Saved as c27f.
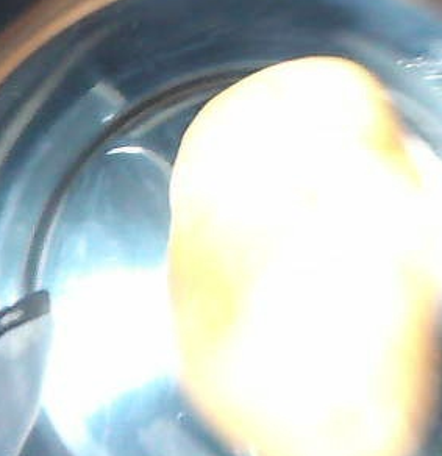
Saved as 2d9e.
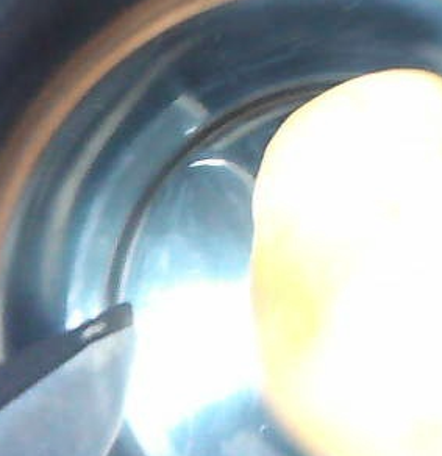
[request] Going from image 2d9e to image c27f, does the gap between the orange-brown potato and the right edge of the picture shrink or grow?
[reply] grow
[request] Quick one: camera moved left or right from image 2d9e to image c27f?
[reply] right
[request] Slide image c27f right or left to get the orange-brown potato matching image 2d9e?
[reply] right
